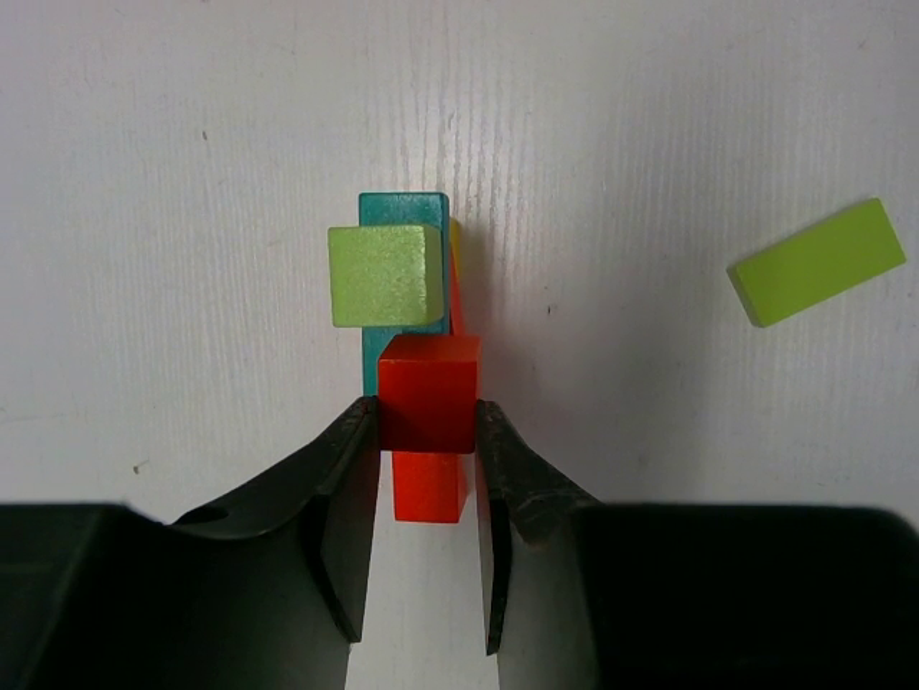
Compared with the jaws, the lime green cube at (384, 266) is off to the left.
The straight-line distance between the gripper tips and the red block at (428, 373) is thirteen millimetres.
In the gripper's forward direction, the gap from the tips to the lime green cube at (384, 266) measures twenty-three millimetres.
